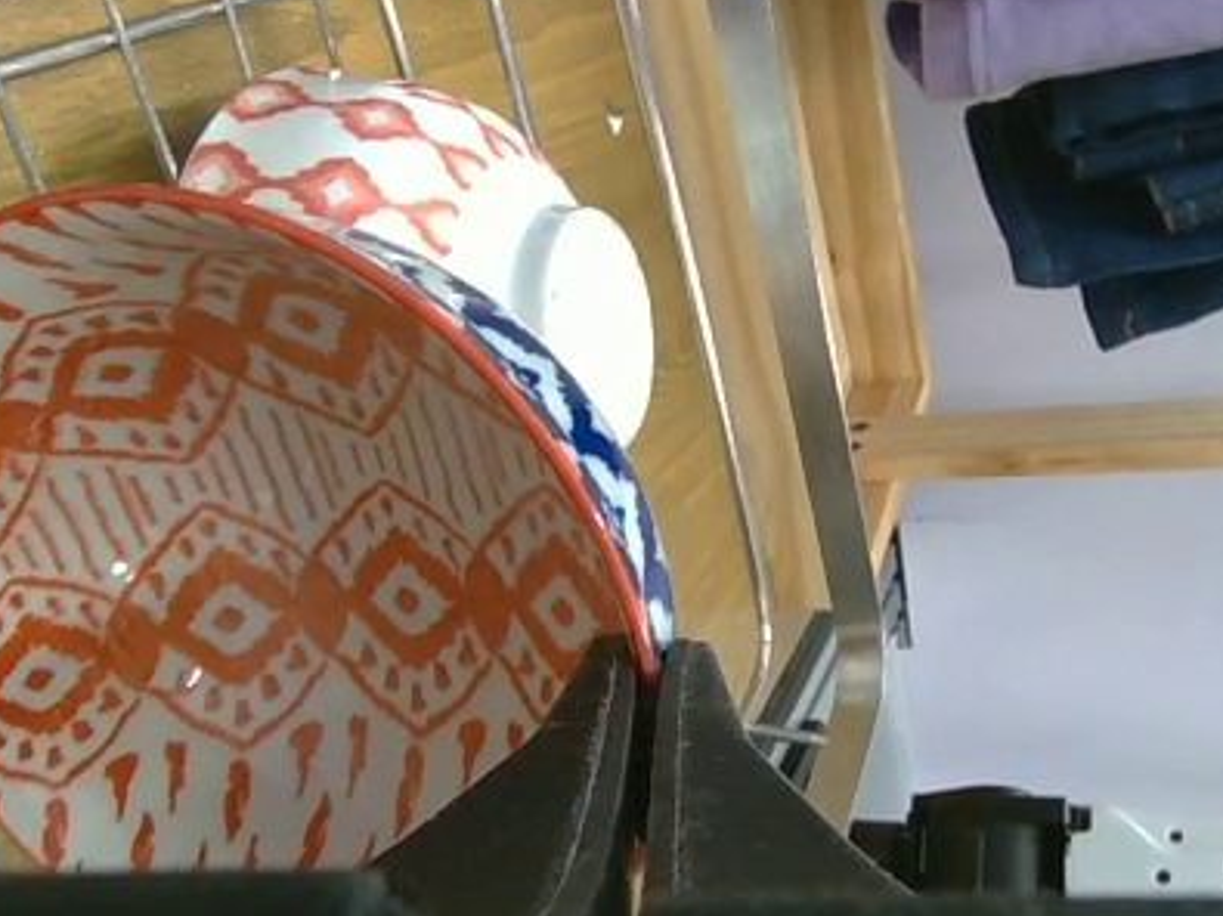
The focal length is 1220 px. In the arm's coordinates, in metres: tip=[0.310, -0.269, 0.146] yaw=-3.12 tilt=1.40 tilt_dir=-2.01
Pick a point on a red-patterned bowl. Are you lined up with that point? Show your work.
Red-patterned bowl: pixel (249, 533)
Where the gripper would land if lowered vertically: (133, 687)
Offset right in the picture ≈ 0.000 m
Offset up in the picture ≈ 0.022 m
Picture right, in the arm's axes = (cos(yaw), sin(yaw)) = (cos(-3.12), sin(-3.12)) = (-1.000, -0.022)
Picture up, in the arm's axes = (-sin(yaw), cos(yaw)) = (0.022, -1.000)
Move = offset right * picture right + offset up * picture up = 0.000 * (-1.000, -0.022) + 0.022 * (0.022, -1.000) = (0.000, -0.022) m
New position = tip + move = (0.310, -0.269) + (0.000, -0.022) = (0.310, -0.291) m
Distance to move = sqrt(0.000^2 + (-0.022)^2) = 0.022 m
Lined up (within 0.02 m)? 0.022 >= 0.02, so no
